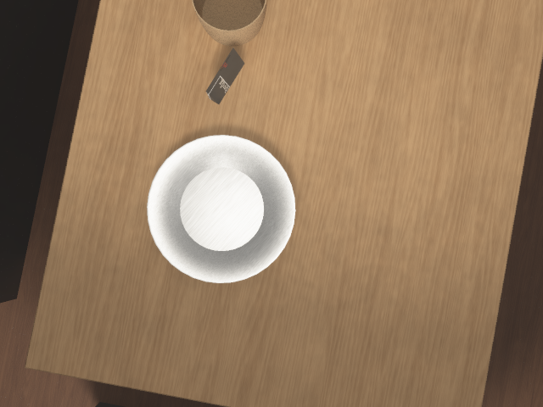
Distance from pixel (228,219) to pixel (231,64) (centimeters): 23.0
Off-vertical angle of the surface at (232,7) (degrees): 90
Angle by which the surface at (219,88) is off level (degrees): 73
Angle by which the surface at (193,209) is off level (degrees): 0
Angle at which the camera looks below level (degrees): 87
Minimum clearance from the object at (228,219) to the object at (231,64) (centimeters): 5.2
